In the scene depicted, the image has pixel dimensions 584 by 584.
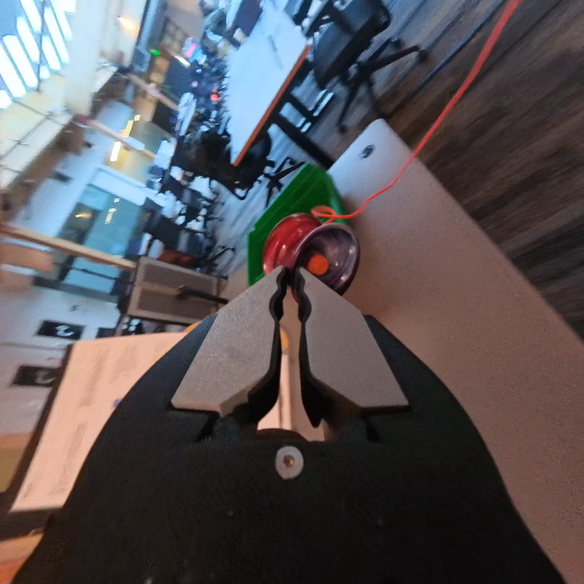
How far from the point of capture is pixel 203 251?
9.669 feet

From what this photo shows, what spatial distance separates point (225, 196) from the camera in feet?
13.624

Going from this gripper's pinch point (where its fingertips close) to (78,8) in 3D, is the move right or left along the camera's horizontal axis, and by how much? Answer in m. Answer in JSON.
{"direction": "left", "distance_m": 3.837}

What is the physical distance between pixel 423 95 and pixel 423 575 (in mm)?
2073

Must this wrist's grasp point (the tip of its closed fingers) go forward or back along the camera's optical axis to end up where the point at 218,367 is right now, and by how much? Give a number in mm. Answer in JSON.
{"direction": "back", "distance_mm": 78}

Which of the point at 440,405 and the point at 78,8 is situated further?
the point at 78,8

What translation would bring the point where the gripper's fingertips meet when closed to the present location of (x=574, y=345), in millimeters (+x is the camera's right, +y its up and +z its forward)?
(297, -71, 106)

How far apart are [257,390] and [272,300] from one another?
0.042m

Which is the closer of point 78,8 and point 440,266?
point 440,266

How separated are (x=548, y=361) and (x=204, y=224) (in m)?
4.365

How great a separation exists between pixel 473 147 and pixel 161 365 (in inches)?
62.93

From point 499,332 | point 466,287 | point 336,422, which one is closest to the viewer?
point 336,422

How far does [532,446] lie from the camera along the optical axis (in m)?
0.260

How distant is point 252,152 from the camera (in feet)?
6.657

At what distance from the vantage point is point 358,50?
147.5 centimetres

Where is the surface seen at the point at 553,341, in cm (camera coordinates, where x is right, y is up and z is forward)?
(28.8, -5.4, 27.0)

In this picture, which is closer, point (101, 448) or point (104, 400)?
point (101, 448)

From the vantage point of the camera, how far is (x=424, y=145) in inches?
54.64

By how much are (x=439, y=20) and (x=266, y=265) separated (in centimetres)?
243.9

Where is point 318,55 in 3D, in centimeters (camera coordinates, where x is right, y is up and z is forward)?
(18.7, 165.6, 171.7)

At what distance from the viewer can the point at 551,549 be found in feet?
0.762

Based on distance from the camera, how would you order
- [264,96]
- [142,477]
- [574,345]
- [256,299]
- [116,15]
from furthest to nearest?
[116,15] → [264,96] → [574,345] → [256,299] → [142,477]

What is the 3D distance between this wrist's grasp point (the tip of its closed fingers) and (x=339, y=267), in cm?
3.1

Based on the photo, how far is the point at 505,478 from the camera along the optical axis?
0.268 m

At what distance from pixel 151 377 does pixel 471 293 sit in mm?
400

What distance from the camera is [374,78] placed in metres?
1.920

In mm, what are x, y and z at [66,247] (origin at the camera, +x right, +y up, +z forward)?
(-4574, 904, 4969)
